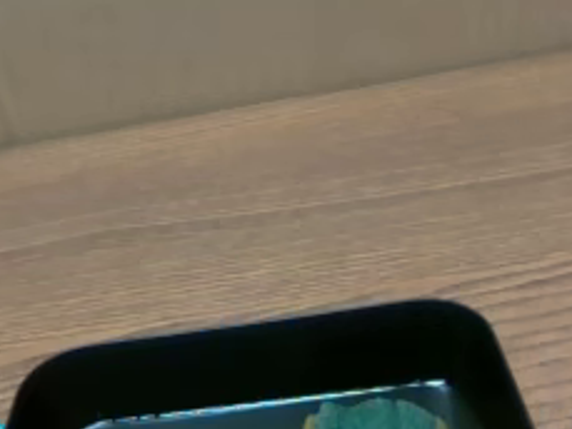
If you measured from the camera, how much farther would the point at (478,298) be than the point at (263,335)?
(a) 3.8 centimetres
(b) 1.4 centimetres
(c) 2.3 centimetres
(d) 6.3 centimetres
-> (d)
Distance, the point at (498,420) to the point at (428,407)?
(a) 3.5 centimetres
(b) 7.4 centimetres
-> (a)
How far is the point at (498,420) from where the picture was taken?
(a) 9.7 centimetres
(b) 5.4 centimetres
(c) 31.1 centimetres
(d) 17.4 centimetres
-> (c)
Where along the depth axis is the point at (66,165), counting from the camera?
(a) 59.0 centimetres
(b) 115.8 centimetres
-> (a)
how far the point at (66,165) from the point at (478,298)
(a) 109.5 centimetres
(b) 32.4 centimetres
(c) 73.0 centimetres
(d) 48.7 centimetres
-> (b)
